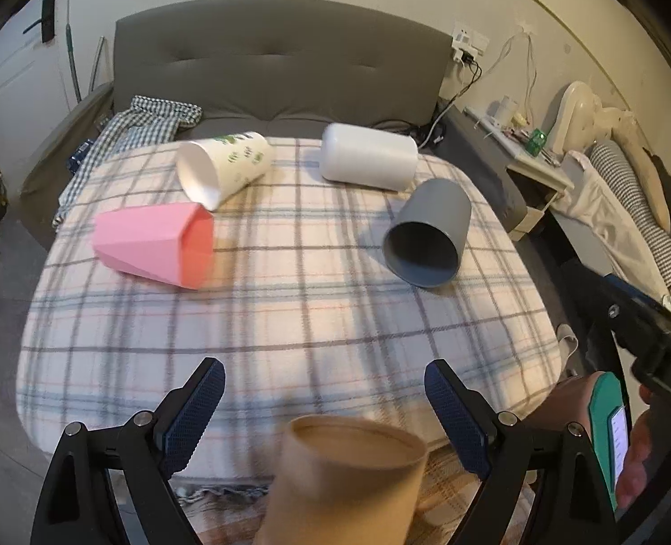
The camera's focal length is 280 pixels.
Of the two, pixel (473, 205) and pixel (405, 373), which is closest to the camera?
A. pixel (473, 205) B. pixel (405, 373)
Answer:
B.
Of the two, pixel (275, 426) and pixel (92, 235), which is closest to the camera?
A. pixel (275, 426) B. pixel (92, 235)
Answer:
A.
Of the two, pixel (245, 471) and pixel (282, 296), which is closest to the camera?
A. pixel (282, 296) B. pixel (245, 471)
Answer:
B.
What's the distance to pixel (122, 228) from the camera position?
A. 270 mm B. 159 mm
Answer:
B.
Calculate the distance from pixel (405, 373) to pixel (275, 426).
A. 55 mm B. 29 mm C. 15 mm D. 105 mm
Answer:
D.
